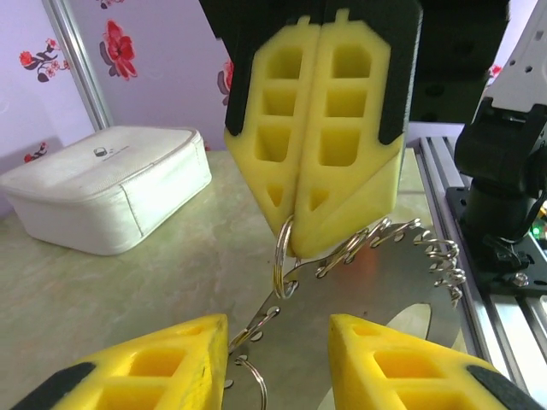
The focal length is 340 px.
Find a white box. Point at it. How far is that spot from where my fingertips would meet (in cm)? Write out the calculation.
Where the fingertips would meet: pixel (277, 309), depth: about 9.5 cm
White box: pixel (94, 196), depth: about 40.9 cm
Forward = object depth - fingertip depth = 40.9 - 9.5 = 31.4 cm
Right of the fingertips: about -22.1 cm
Down from the fingertips: about -3.9 cm
Distance = sqrt(forward^2 + right^2 + down^2) = sqrt(31.4^2 + (-22.1)^2 + (-3.9)^2) = 38.6 cm
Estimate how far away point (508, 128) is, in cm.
31.3
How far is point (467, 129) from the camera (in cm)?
34.3
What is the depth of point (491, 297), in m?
0.326
